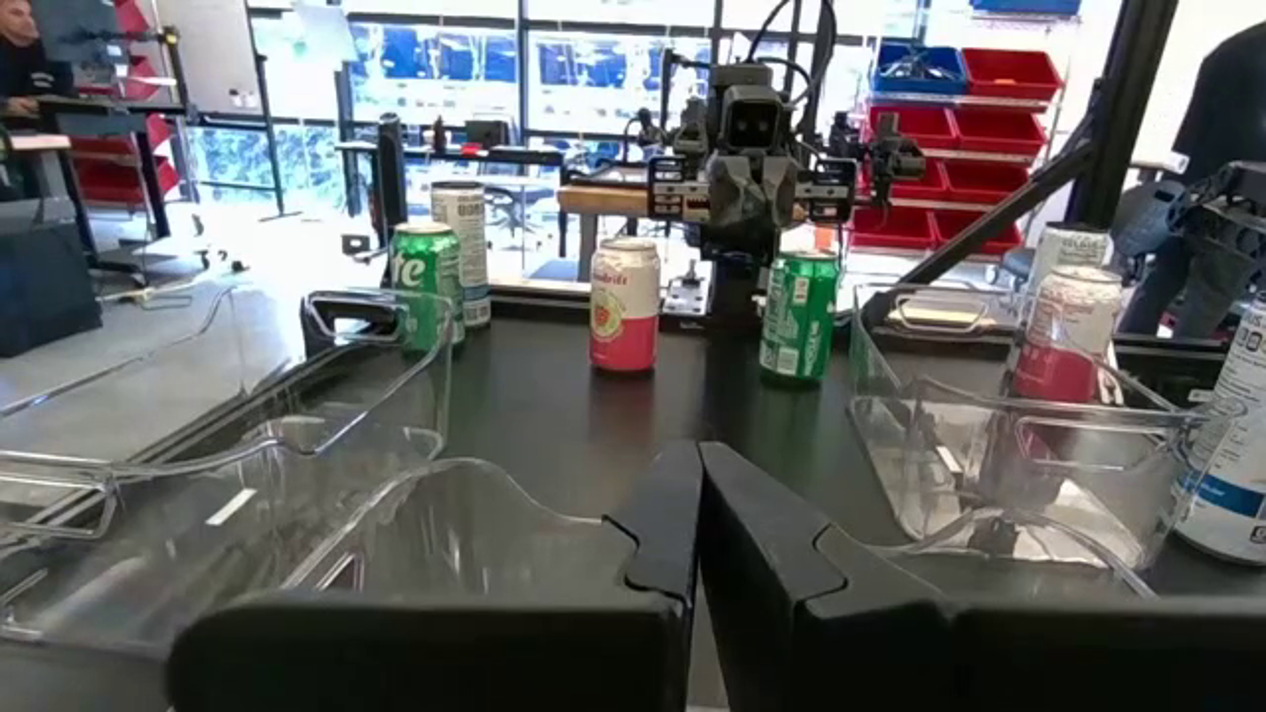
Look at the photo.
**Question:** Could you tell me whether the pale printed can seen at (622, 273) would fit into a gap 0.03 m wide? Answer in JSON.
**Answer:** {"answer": false}

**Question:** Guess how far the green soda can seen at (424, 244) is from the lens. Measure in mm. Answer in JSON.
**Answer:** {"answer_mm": 543}

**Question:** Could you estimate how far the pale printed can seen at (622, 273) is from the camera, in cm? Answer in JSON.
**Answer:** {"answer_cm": 49.2}

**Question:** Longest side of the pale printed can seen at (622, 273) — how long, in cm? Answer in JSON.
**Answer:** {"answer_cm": 10.4}

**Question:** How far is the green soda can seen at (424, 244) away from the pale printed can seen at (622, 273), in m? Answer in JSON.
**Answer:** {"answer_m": 0.179}

